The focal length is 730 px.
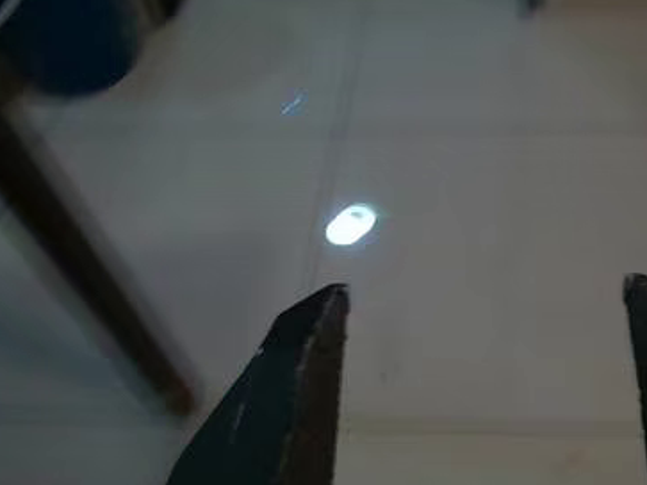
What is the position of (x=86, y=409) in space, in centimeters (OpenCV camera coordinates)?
(-29.0, 20.6, 96.5)

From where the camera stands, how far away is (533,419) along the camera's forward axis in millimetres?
866

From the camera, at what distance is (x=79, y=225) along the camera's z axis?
716mm

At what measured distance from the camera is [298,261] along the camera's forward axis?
105.9 cm

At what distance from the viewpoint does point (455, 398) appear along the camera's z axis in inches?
35.30

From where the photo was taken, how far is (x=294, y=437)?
0.256 feet

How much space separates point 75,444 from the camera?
0.941m

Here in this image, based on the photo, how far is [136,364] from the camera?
0.859 meters

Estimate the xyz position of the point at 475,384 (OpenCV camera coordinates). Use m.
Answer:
(0.189, 0.177, 0.902)

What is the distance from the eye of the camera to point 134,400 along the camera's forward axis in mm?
964

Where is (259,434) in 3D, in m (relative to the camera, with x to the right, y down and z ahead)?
(-0.006, 0.020, 0.078)

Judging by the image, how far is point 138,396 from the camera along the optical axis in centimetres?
96.7
